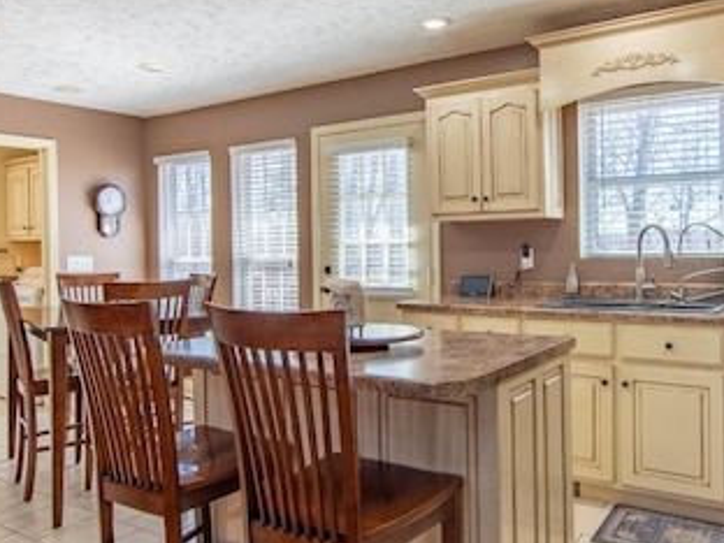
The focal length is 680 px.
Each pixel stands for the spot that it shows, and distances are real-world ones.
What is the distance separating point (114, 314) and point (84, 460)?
243 cm

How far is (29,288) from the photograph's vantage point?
5891 millimetres

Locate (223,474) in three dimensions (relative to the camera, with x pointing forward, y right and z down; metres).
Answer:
(2.04, -0.40, 0.59)

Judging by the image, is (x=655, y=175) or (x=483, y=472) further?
(x=655, y=175)

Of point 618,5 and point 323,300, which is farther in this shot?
point 323,300

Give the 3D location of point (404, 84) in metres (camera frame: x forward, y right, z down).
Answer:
(4.68, 0.31, -1.32)

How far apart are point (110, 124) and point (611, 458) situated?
4.99 metres

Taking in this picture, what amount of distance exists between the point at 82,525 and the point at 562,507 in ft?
7.37

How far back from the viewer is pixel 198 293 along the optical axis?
4408 millimetres

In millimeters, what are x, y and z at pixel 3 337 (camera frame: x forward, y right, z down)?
(5977, -3048, 551)

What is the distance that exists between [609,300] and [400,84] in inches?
82.0

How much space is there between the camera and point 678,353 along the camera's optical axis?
3011 mm

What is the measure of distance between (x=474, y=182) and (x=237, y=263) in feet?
8.33

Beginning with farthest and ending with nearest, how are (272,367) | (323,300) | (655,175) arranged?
(323,300)
(655,175)
(272,367)

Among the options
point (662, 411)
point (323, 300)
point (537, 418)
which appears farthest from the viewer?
point (323, 300)

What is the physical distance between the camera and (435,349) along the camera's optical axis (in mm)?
2234

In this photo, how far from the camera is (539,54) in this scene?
3.68m

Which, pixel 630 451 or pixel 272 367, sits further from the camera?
pixel 630 451

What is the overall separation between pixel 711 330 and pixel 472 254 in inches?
68.7

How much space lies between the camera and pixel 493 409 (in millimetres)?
1866

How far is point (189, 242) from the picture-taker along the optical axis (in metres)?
6.17

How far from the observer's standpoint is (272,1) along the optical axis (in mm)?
3358

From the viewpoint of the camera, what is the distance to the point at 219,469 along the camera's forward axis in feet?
6.75
